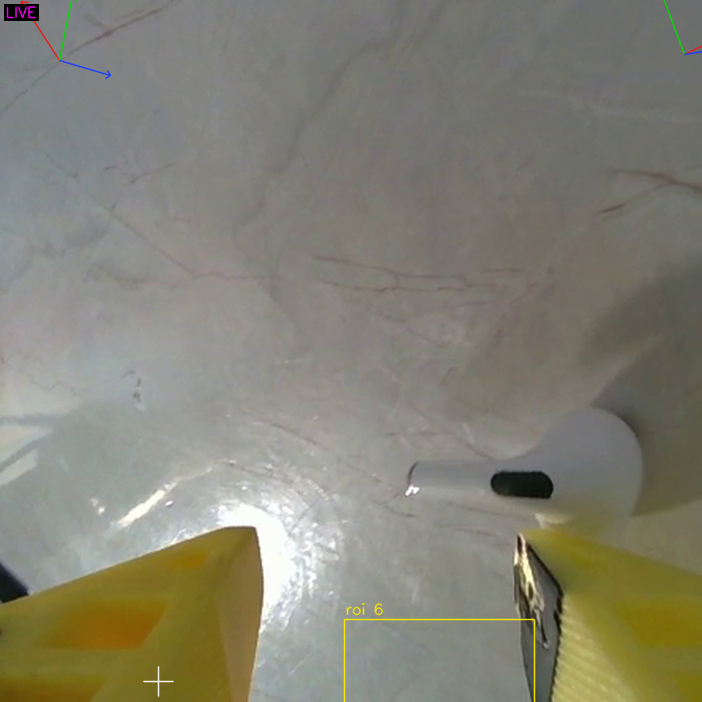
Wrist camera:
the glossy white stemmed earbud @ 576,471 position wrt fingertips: 2.6 centimetres right, then 1.7 centimetres up, then 0.0 centimetres forward
